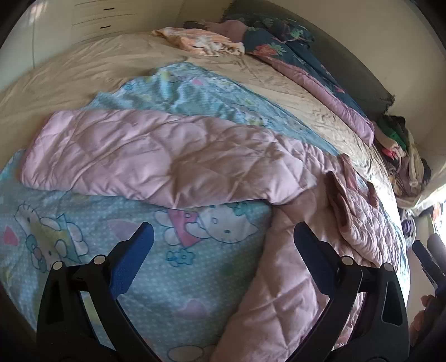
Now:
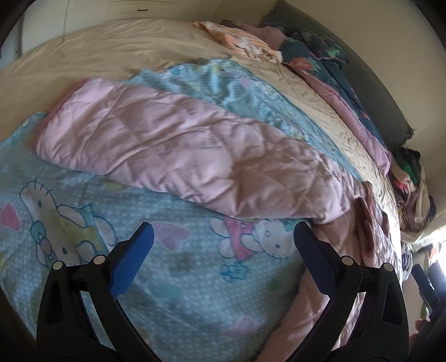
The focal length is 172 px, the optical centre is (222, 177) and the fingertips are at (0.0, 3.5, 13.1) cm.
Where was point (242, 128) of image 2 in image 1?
[182, 127]
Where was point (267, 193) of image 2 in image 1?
[200, 182]
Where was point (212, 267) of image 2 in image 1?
[157, 254]
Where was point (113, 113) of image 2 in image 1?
[73, 139]
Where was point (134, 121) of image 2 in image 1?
[87, 143]
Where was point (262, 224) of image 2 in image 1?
[207, 212]
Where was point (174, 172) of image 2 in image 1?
[116, 178]
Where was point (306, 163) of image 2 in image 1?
[251, 147]
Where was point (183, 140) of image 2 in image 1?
[124, 150]
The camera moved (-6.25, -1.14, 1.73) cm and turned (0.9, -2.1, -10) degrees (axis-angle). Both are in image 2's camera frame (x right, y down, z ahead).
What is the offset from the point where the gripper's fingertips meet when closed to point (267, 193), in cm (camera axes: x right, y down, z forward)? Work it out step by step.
Match in image 1: (200, 182)
Lens distortion: small
Without the rotation = (200, 182) rotated by (-0.9, 2.1, 10) degrees = (206, 181)
Parallax in x = 206 − 267 = -61 px
Pixels from centre = 206 − 222 = -16 px
Depth = (focal length × move right − pixels from centre × move ahead) ÷ parallax = (172 × (-6.25) − (-16) × 1.73) ÷ (-61) = (-1075 − (-27.68)) ÷ (-61) = -1047.32 ÷ (-61) = 17.2 cm
Right of the camera = (x − centre x) × depth ÷ focal length = (267 − 222) × 17.2 ÷ 172 = 4.5 cm
Down from the camera = (y − centre y) × depth ÷ focal length = (193 − 177) × 17.2 ÷ 172 = 1.6 cm
From the fingertips = (right, down, depth) − fingertips = (4.5, 1.6, 17.2) − (0.0, 3.5, 13.1) = (4.5, -1.9, 4.1) cm
Is that point where the fingertips would close? no
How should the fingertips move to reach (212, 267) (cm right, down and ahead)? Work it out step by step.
Match in image 1: (157, 254)
Lens distortion: too large to triangulate
Depth ≈ 13.6 cm
Right of the camera ≈ -0.9 cm
Down from the camera ≈ 7.9 cm
From the fingertips = (right, down, depth) − fingertips = (-0.9, 7.9, 13.6) − (0.0, 3.5, 13.1) = (-0.9, 4.4, 0.5) cm
Is that point where the fingertips would close? no
